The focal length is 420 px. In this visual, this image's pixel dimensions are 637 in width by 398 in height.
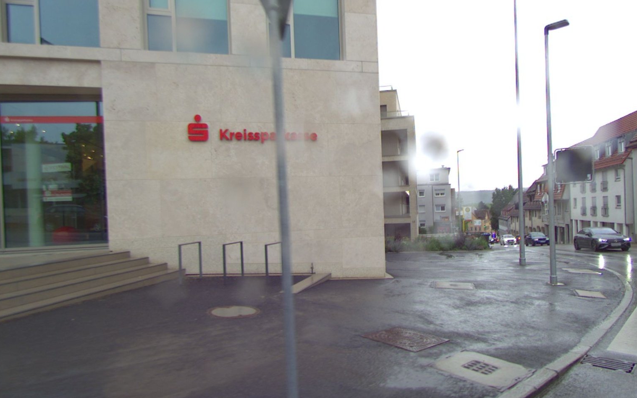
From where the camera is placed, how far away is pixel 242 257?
9859 mm

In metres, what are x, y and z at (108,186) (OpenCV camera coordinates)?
(-4.55, -0.25, 9.40)

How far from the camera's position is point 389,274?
10857 millimetres

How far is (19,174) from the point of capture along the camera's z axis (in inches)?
1556

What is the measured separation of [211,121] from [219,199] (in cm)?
172

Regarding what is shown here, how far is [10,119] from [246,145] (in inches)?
206

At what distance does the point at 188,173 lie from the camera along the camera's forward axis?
31.9 ft

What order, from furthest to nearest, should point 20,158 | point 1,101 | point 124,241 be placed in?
point 20,158
point 1,101
point 124,241

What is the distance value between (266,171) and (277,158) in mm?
406

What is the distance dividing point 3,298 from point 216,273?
13.7 feet

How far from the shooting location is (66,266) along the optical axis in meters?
7.82

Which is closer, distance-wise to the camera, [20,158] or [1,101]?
[1,101]

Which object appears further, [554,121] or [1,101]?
[1,101]

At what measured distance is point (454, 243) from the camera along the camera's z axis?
27637 mm

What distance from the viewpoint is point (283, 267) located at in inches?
375

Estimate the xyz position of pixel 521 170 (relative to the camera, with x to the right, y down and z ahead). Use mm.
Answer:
(7627, -1038, 15227)

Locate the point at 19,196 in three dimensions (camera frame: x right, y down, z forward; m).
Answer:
(-27.68, -0.16, 40.70)

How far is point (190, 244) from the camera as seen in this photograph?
380 inches

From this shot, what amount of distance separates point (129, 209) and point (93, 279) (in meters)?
2.32

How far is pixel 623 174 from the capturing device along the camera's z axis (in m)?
41.0

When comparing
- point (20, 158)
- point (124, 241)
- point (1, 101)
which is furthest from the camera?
point (20, 158)

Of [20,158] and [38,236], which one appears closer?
[38,236]

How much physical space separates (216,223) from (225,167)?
127cm
